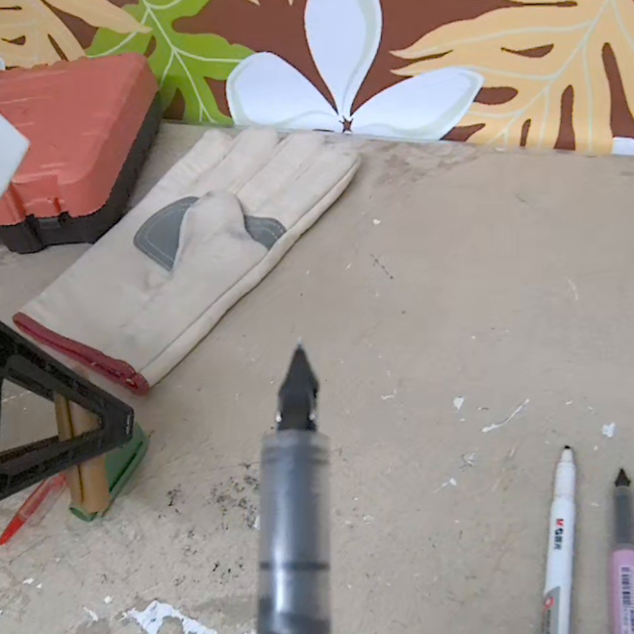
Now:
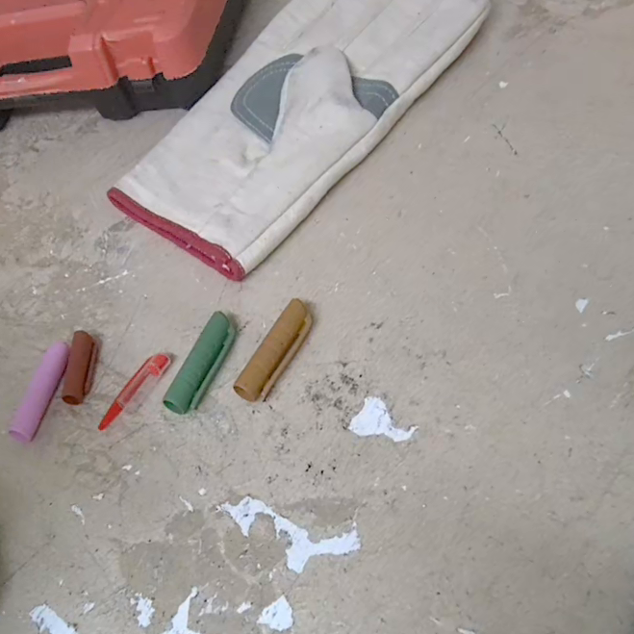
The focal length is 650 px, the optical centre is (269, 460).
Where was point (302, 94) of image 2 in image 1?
[199, 230]
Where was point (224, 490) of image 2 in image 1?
[130, 596]
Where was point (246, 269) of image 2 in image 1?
[150, 383]
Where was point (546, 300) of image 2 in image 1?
[428, 400]
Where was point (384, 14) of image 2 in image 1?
[270, 166]
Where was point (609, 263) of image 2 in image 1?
[479, 366]
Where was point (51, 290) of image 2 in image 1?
out of view
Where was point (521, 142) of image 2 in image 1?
[395, 268]
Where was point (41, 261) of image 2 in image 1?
out of view
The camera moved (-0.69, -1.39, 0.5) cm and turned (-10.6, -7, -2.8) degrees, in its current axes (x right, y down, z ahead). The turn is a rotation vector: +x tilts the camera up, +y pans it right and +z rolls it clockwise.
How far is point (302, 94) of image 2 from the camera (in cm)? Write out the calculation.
In image 1: (199, 230)
Lens distortion: small, but non-square pixels can throw off triangulation
Estimated depth ≈ 40.4 cm
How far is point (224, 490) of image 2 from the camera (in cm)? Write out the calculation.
In image 1: (130, 596)
Lens distortion: small, but non-square pixels can throw off triangulation
Estimated depth ≈ 31.2 cm
